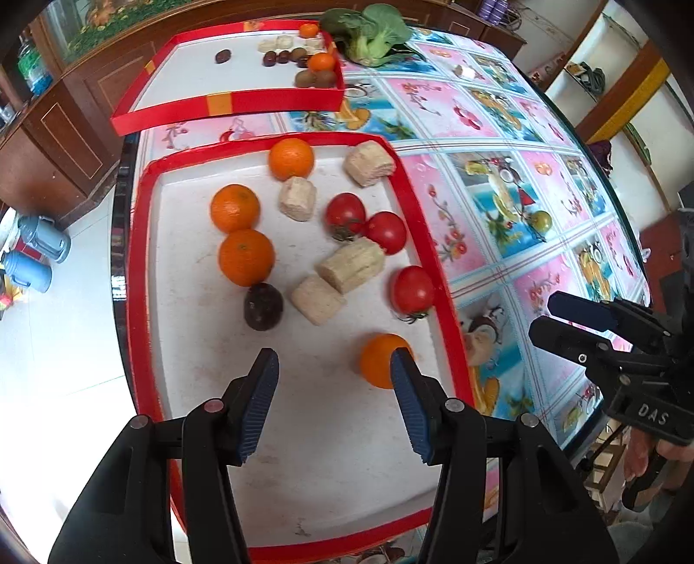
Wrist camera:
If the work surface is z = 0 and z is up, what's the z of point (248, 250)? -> 3.9 centimetres.
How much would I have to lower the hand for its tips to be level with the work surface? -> 4.9 centimetres.
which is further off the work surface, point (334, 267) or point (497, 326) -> Point (334, 267).
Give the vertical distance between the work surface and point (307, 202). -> 2.8 centimetres.
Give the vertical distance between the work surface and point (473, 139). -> 0.0 centimetres.
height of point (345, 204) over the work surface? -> 3.1 centimetres.
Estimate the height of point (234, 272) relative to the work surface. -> 3.4 centimetres.
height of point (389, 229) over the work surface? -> 2.9 centimetres.
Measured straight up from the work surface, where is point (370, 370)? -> 2.8 centimetres.
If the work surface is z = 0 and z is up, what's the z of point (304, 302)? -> 2.8 centimetres.
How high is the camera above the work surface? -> 18.3 centimetres.
